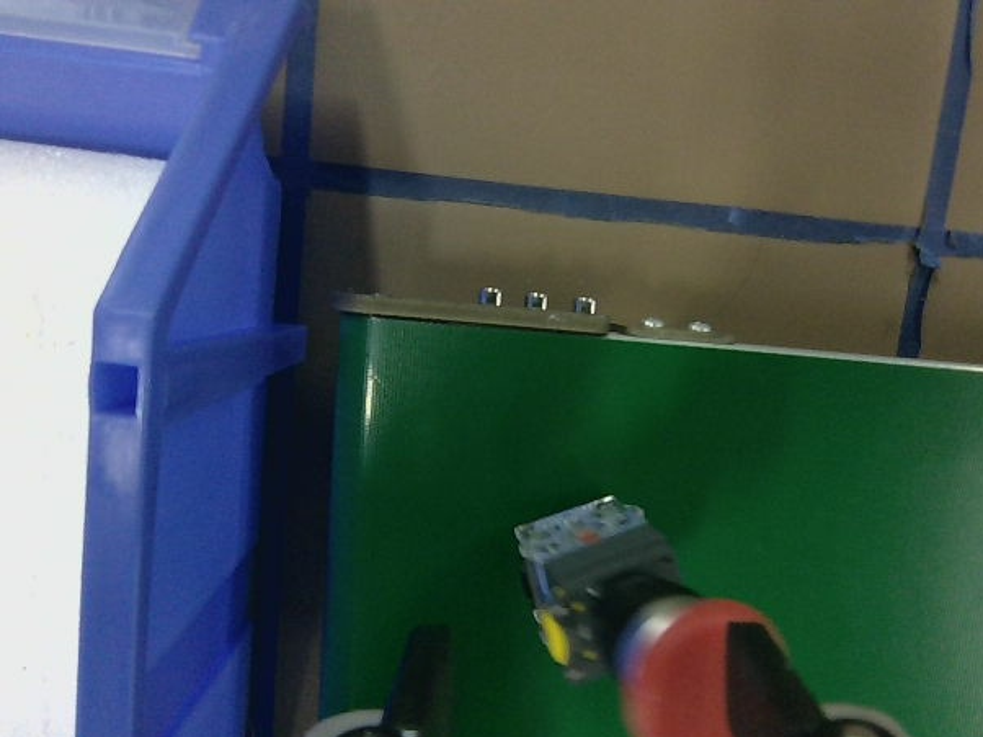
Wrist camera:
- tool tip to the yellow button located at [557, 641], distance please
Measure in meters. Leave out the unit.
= 0.040
